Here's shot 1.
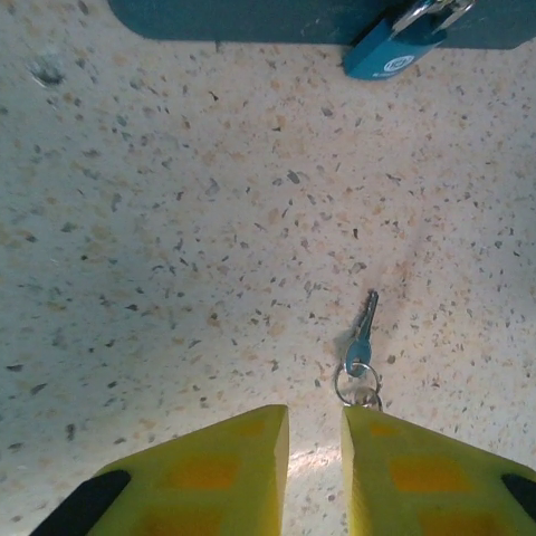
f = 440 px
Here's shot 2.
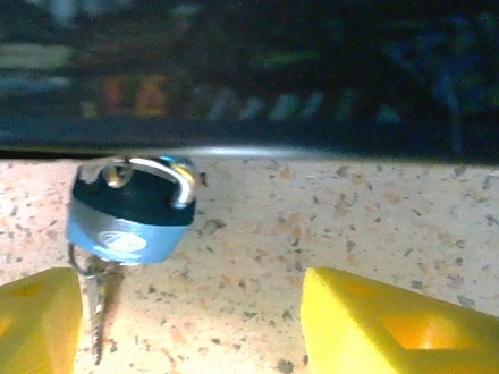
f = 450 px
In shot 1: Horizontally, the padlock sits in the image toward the right.
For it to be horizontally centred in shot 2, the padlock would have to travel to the right.
